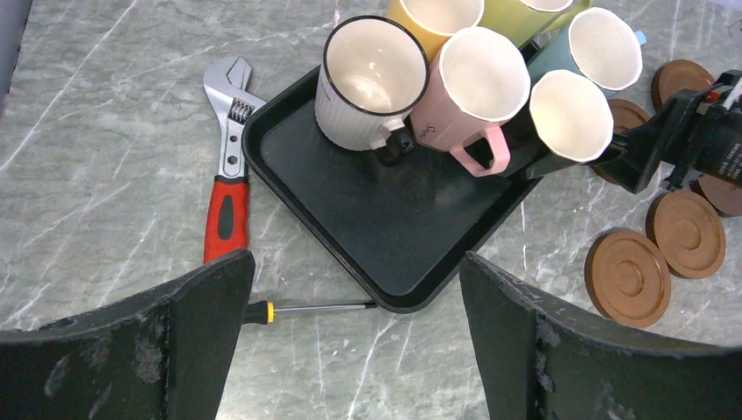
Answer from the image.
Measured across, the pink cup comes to 2.9 inches.
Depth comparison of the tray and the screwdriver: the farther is the tray.
